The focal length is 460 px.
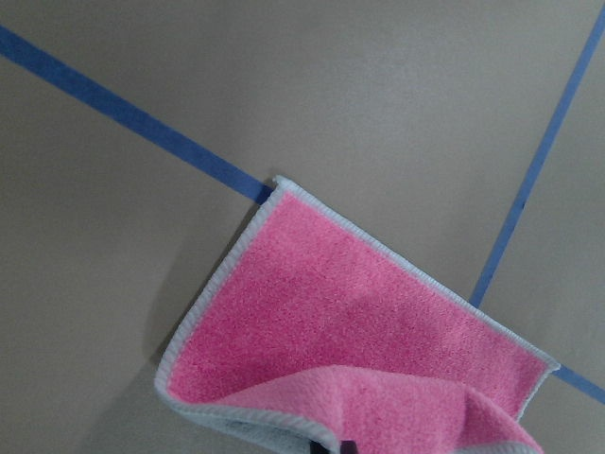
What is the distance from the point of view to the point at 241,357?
0.241m

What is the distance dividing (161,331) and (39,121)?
0.110 metres

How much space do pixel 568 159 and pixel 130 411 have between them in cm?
32.4

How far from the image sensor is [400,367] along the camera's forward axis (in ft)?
0.935

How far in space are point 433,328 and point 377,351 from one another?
1.64 inches

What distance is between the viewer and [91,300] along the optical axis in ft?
0.704

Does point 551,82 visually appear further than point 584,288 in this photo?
No

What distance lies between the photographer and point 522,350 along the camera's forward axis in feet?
1.086

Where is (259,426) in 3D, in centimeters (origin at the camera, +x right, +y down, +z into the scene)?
(-3.6, 8.6, 19.9)

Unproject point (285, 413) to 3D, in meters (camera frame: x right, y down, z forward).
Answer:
(-0.022, 0.072, 0.178)

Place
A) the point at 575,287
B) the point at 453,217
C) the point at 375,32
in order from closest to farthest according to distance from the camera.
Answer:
the point at 375,32 → the point at 453,217 → the point at 575,287

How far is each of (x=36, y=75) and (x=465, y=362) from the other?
286mm

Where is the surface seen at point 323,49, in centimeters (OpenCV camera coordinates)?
(-1.0, -9.6, 25.0)

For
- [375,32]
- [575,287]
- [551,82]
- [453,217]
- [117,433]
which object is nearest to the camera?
[117,433]

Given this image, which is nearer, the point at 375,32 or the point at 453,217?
the point at 375,32

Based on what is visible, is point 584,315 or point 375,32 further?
point 584,315

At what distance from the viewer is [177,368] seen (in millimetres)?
230

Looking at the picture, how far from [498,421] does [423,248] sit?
0.352 feet

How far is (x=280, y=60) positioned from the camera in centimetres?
24.1

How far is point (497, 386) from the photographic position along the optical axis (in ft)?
1.060

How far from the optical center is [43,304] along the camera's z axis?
0.207 m

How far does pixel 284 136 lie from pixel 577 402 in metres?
0.320

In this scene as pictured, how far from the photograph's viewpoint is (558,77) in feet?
1.065
